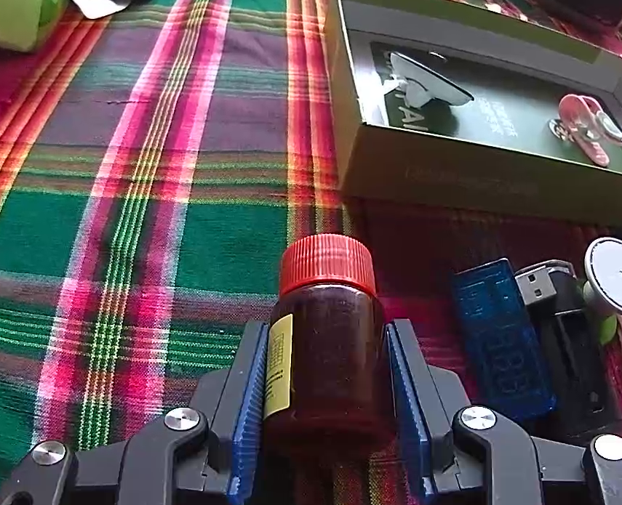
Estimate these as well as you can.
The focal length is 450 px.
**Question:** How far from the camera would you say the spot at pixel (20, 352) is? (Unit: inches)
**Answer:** I'd say 4.6 inches.

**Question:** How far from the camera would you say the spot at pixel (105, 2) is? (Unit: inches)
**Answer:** I'd say 8.8 inches.

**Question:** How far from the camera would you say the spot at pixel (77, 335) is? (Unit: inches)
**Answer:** I'd say 5.0 inches.

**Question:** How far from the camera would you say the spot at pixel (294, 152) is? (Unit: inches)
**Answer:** I'd say 7.2 inches.

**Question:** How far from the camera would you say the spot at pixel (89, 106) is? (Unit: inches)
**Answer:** I'd say 7.3 inches.

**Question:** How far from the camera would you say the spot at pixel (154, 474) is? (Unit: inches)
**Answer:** I'd say 2.5 inches.

